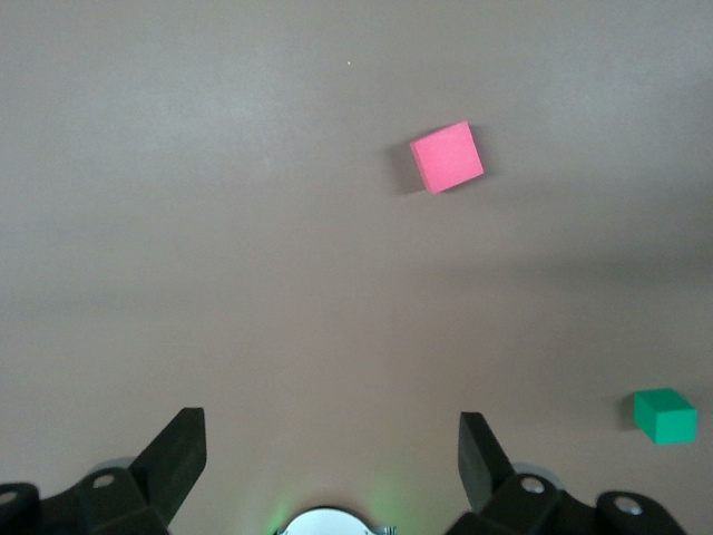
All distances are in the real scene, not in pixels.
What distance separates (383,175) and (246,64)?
0.205 metres

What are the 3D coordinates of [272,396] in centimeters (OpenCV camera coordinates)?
(-12.7, 17.9, 62.3)

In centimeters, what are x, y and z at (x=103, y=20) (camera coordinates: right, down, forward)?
(-29.5, -28.9, 49.1)

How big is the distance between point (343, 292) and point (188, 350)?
0.780 feet

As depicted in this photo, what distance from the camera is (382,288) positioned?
22.42 inches

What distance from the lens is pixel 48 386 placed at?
633mm

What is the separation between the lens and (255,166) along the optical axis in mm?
531

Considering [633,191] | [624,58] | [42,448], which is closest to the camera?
[624,58]

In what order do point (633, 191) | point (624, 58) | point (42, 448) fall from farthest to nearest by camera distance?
point (42, 448) > point (633, 191) > point (624, 58)

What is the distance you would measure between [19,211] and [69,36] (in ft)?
0.757

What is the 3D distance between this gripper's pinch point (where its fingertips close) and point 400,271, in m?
0.407

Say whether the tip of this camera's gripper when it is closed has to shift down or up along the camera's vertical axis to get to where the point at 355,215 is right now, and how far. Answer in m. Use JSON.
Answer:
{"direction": "up", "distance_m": 0.133}

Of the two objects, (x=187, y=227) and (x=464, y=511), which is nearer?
(x=187, y=227)

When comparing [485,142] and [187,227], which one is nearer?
[485,142]

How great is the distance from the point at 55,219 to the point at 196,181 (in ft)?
0.659

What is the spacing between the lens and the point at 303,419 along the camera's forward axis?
632 mm

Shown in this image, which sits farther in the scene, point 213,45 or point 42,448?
point 42,448

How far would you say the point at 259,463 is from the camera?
658 millimetres

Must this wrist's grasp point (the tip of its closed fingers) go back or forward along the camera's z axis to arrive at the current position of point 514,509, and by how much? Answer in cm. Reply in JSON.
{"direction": "back", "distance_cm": 6.9}

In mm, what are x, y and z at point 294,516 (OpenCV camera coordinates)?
(-104, 390, 685)

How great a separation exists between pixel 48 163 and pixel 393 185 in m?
0.436

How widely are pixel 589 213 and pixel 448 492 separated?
45.5 centimetres

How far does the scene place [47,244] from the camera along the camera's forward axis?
1.874 feet

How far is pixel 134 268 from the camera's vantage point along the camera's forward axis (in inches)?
22.65

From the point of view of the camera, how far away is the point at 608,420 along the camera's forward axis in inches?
24.10

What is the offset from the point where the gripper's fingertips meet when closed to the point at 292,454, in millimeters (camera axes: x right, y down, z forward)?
(-92, 213, 486)

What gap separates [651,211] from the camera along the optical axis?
526 mm
